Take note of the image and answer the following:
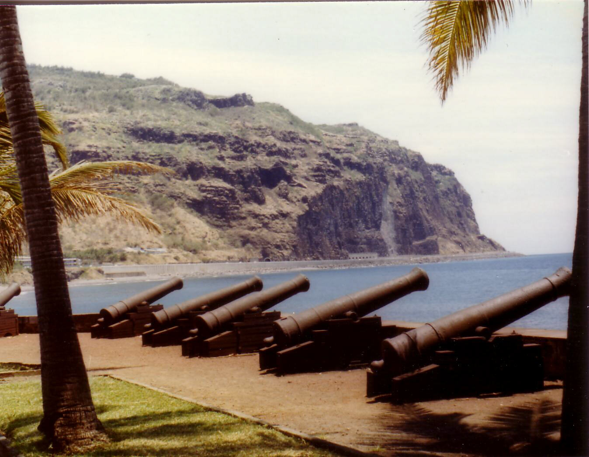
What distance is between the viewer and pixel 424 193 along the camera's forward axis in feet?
253

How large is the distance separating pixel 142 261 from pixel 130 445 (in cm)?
5374

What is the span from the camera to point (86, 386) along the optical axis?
6258mm

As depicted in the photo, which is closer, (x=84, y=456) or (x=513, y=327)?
(x=84, y=456)

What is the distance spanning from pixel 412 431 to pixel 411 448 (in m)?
0.61

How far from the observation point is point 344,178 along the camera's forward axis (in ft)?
259

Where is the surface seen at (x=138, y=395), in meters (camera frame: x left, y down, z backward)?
(1.92, 2.05, -8.52)

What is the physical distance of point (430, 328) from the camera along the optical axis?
8.08 meters

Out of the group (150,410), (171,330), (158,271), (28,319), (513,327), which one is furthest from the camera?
(158,271)

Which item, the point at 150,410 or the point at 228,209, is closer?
the point at 150,410

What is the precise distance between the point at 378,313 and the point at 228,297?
48647mm

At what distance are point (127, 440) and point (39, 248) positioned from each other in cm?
191

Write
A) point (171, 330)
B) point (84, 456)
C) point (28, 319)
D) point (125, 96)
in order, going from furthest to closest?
point (125, 96), point (28, 319), point (171, 330), point (84, 456)

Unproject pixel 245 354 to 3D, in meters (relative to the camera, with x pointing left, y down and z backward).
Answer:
(0.89, 2.27, -12.52)

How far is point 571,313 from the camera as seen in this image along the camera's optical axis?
530cm

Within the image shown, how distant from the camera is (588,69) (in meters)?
5.20

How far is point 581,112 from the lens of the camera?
17.4ft

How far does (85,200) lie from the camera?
10234mm

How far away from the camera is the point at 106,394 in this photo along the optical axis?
8.73 m

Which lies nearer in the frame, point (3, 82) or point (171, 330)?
point (3, 82)

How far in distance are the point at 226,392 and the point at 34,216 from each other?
12.1ft

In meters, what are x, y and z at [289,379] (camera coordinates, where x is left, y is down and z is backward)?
(0.06, 2.10, -9.66)

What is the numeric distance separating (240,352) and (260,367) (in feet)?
6.67
